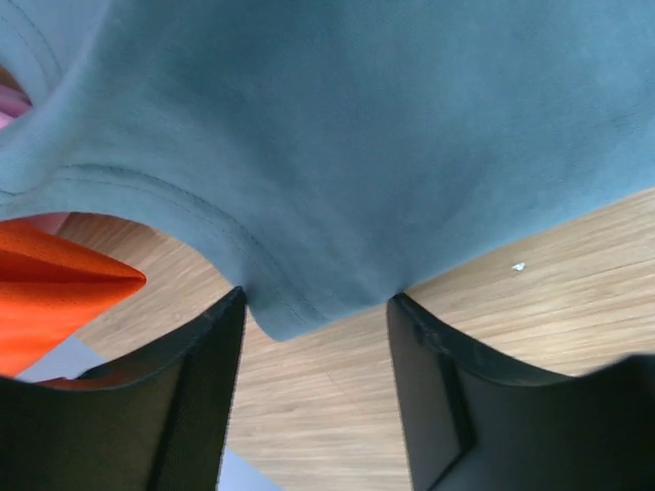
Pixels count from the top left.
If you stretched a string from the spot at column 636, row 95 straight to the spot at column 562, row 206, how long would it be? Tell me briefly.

Somewhere around 2.7 cm.

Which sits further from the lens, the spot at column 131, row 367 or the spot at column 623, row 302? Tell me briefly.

Probably the spot at column 623, row 302.

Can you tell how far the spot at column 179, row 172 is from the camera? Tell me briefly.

Somewhere near 12.0 cm.

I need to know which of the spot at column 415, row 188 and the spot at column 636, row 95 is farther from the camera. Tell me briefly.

Looks like the spot at column 415, row 188.

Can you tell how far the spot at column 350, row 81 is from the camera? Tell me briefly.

Close to 9.5 cm.

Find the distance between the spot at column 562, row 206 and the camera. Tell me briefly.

9.8 cm or so.

